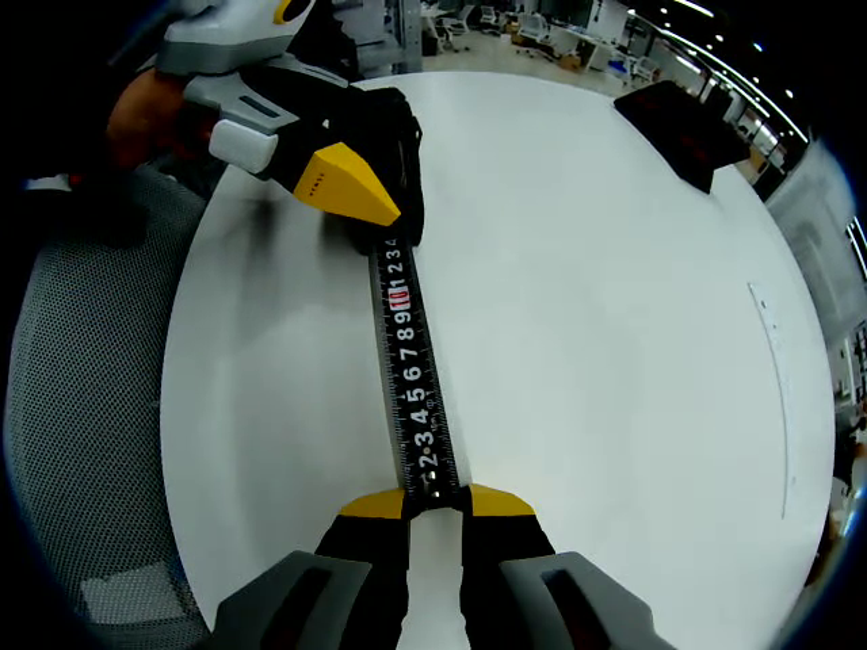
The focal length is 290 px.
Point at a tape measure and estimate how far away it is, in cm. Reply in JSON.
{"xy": [413, 398], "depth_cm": 11.8}
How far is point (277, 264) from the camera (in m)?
0.168
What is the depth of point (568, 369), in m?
0.146
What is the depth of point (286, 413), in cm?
13.7
